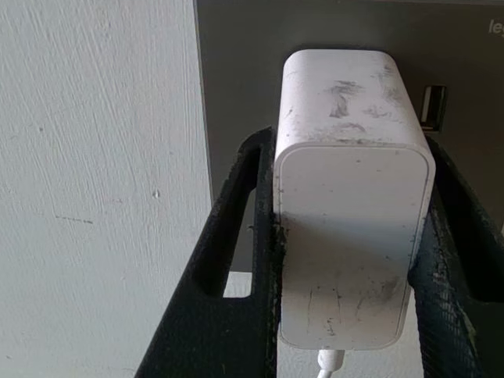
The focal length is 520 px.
Given the adapter and the wall socket, the farther one from the lens is the wall socket.
Taking its longest dimension, the adapter measures about 0.072 m.
A gripper closing on the adapter needs an opening of about 0.030 m.
